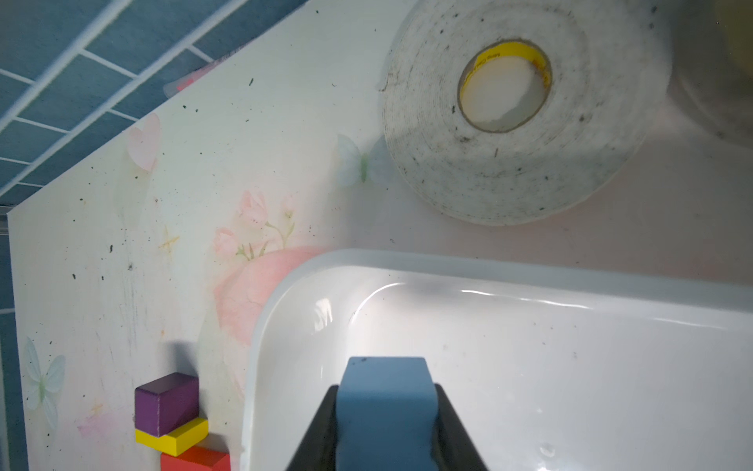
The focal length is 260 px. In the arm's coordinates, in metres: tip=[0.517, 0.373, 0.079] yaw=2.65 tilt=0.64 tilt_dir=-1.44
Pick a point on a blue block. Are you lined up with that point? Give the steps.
Blue block: pixel (388, 406)
Spot straight below the gripper: (382, 395)
Gap right in the image ≈ 0.010 m
Gap up in the image ≈ 0.007 m (as if seen from straight overhead; perspective puts the point's pixel below the landing spot)
Image right, in the arm's axes = (cos(yaw), sin(yaw)) = (cos(2.65), sin(2.65)) = (-0.882, 0.472)
Image up, in the arm's axes = (-sin(yaw), cos(yaw)) = (-0.472, -0.882)
Move = gap right × image right + gap up × image up = 0.010 × (-0.882, 0.472) + 0.007 × (-0.472, -0.882) = (-0.012, -0.001) m
New position = tip + move = (0.517, 0.373) + (-0.012, -0.001) = (0.505, 0.372) m
Length of the move = √((-0.012)² + (-0.001)²) = 0.012 m
Lined up (within 0.02 m)? 0.012 < 0.02, so yes
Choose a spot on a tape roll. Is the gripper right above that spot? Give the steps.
Tape roll: pixel (495, 179)
Spot straight below the gripper: (382, 395)
Gap right in the image ≈ 0.038 m
Gap up in the image ≈ 0.083 m
Image right, in the arm's axes = (cos(yaw), sin(yaw)) = (cos(2.65), sin(2.65)) = (-0.882, 0.472)
Image up, in the arm's axes = (-sin(yaw), cos(yaw)) = (-0.472, -0.882)
Move = gap right × image right + gap up × image up = 0.038 × (-0.882, 0.472) + 0.083 × (-0.472, -0.882) = (-0.073, -0.055) m
New position = tip + move = (0.517, 0.373) + (-0.073, -0.055) = (0.444, 0.318) m
Length of the move = √((-0.073)² + (-0.055)²) = 0.091 m
Lined up (within 0.02 m)? 0.091 ≥ 0.02, so no
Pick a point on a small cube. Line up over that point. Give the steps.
Small cube: pixel (168, 396)
Spot straight below the gripper: (382, 395)
Gap right in the image ≈ -0.186 m
Gap up in the image ≈ -0.053 m
Image right, in the arm's axes = (cos(yaw), sin(yaw)) = (cos(2.65), sin(2.65)) = (-0.882, 0.472)
Image up, in the arm's axes = (-sin(yaw), cos(yaw)) = (-0.472, -0.882)
Move = gap right × image right + gap up × image up = -0.186 × (-0.882, 0.472) + (-0.053) × (-0.472, -0.882) = (0.189, -0.041) m
New position = tip + move = (0.517, 0.373) + (0.189, -0.041) = (0.706, 0.332) m
Length of the move = √(0.189² + (-0.041)²) = 0.193 m
Lined up already (within 0.02 m)? 0.193 ≥ 0.02, so no
